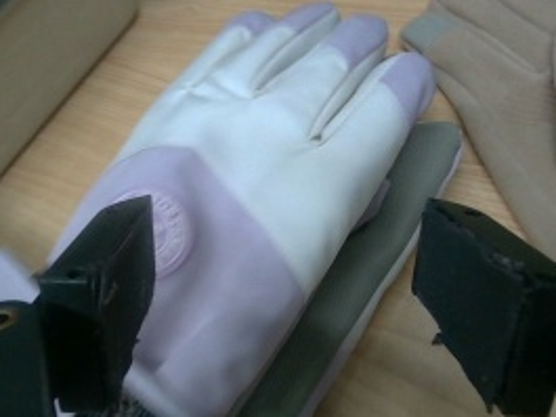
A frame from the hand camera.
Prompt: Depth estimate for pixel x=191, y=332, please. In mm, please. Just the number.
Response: 113

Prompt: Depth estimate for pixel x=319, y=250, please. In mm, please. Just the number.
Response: 143

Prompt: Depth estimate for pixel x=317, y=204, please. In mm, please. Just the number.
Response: 144

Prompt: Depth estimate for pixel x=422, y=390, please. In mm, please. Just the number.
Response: 160

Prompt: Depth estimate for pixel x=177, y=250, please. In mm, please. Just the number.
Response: 125

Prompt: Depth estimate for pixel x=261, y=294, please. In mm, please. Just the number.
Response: 135

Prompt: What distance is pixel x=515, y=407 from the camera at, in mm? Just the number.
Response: 76

